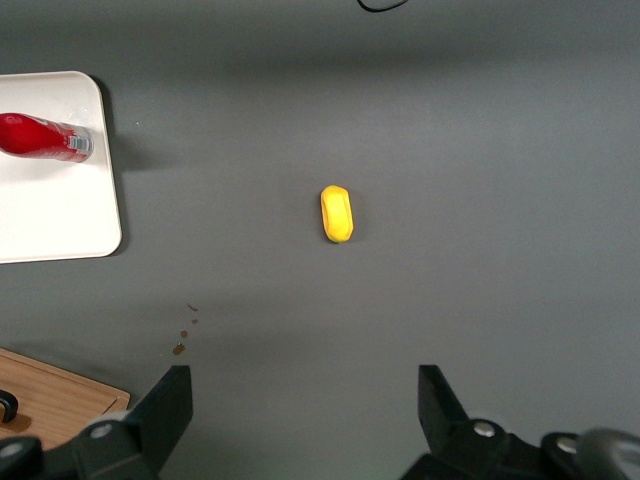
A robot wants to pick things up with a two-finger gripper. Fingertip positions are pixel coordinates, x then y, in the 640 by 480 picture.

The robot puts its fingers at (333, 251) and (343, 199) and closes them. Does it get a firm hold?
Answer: No

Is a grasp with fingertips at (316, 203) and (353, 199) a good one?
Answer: Yes

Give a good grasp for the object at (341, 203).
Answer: [[316, 215], [356, 211]]

